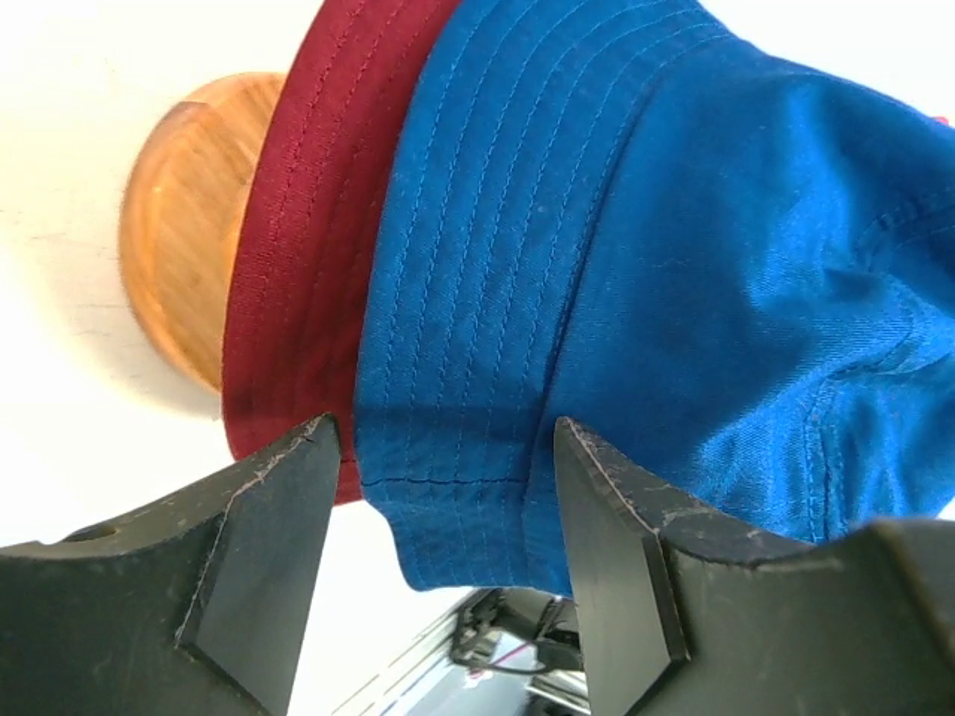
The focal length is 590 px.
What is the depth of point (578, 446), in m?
0.12
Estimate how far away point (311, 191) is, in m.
0.13
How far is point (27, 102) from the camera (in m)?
0.19
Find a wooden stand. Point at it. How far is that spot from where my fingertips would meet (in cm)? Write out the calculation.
Where the fingertips would meet: pixel (445, 429), depth ≈ 14.9 cm
Wooden stand: pixel (176, 239), depth ≈ 22.5 cm
Ahead = object depth - fingertip depth = 22.5 - 14.9 = 7.6 cm
Right of the fingertips ≈ -10.7 cm
Down from the fingertips ≈ -6.5 cm
Distance = √(ahead² + right² + down²) = √(7.6² + (-10.7)² + (-6.5)²) = 14.6 cm
